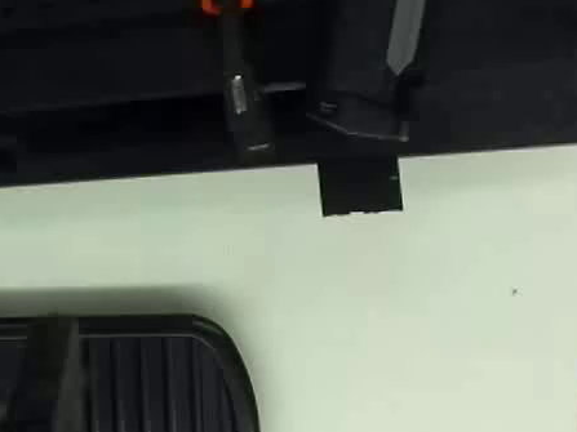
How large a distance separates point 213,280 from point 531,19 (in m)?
0.244

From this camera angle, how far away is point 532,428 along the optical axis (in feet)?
1.993

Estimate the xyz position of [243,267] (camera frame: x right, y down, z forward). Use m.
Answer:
(-0.030, 0.033, 0.613)

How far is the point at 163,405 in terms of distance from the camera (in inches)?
23.69

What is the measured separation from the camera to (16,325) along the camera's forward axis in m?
0.603

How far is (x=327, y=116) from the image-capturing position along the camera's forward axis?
0.509 metres

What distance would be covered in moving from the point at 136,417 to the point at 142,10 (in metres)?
0.258

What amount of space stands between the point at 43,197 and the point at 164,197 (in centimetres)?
8.2

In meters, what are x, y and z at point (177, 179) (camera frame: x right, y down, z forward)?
(-0.073, -0.024, 0.615)

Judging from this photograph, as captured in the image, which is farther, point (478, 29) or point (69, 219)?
point (69, 219)

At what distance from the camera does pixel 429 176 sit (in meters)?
0.609

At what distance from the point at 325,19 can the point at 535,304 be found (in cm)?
22.7

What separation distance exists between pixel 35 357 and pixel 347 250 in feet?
1.582

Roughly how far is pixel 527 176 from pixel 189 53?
0.223m

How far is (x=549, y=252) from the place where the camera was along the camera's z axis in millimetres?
606

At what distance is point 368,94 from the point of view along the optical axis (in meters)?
0.496

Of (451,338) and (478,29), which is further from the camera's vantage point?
(451,338)

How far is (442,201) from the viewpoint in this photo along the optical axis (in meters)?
0.609

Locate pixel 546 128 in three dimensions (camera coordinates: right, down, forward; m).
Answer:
(0.347, -0.120, 1.368)

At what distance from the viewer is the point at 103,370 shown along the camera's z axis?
604 mm
